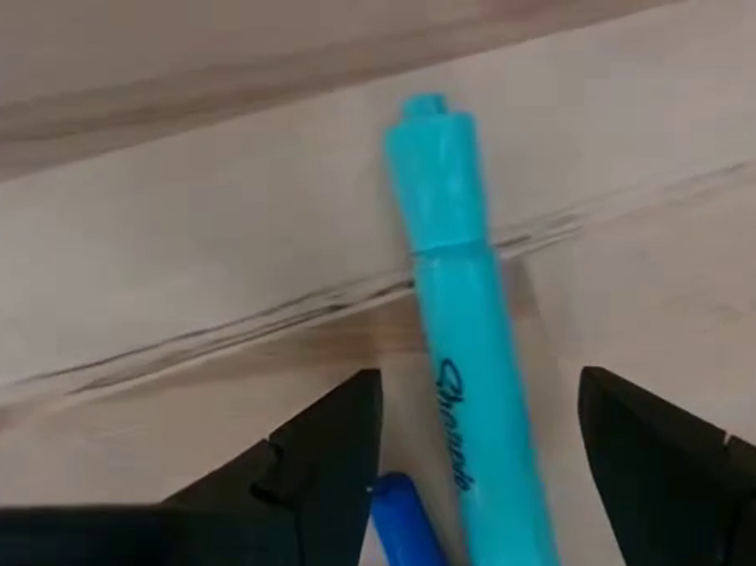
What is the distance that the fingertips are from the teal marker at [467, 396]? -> That's about 7 millimeters.
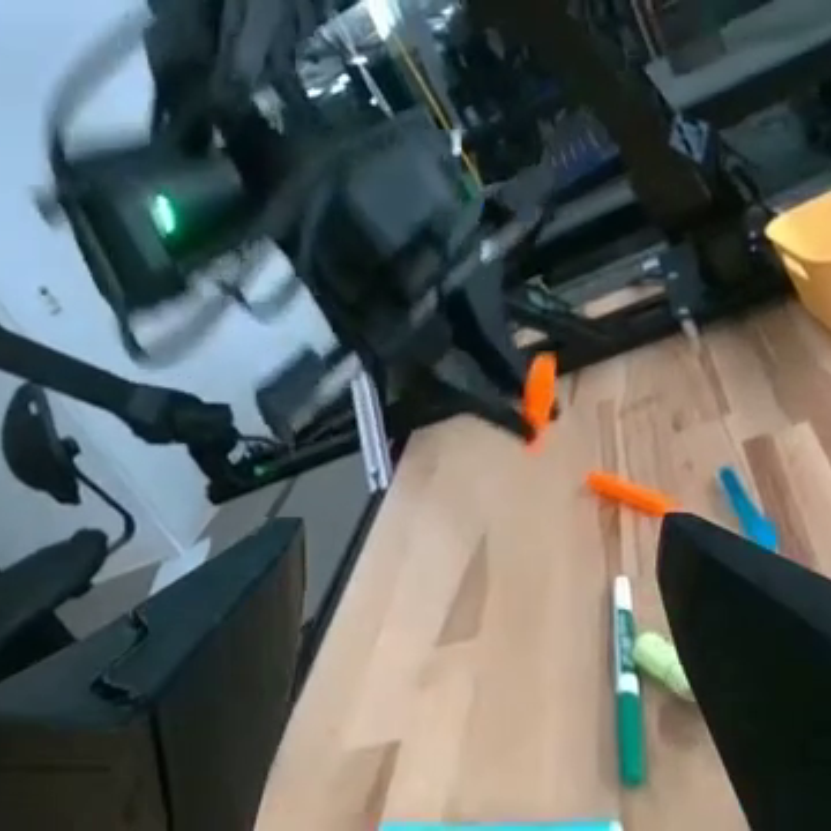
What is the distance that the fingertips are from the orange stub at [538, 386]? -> That's about 243 millimeters.
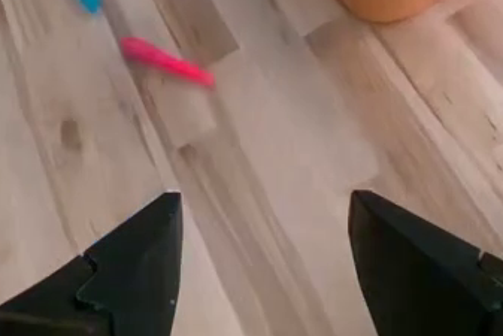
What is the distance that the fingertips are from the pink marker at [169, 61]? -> That's about 288 millimeters.
